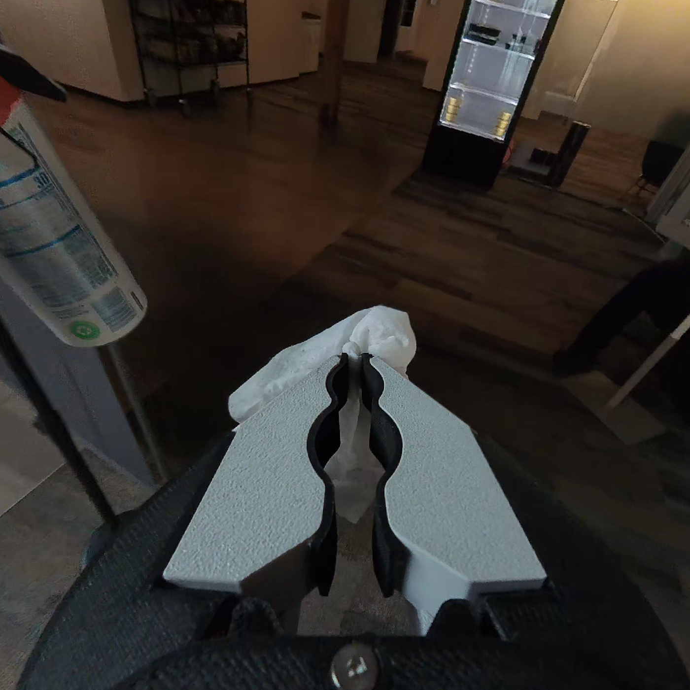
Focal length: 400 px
Can you tell how far the spot at pixel x=257, y=212 is from the camera? Answer: around 2.99 metres
How far from the camera would you say the spot at pixel x=337, y=86 is? Answer: around 5.03 metres
Is the spot at pixel x=267, y=280 nearer the camera than the spot at pixel x=637, y=579 is? Answer: no
How far away does the spot at pixel x=633, y=123 sit from the point where this was shot? Answer: around 4.17 metres
Check which of the spot at pixel x=88, y=74 and the spot at pixel x=527, y=247 is farther from the camera. Answer: the spot at pixel x=88, y=74
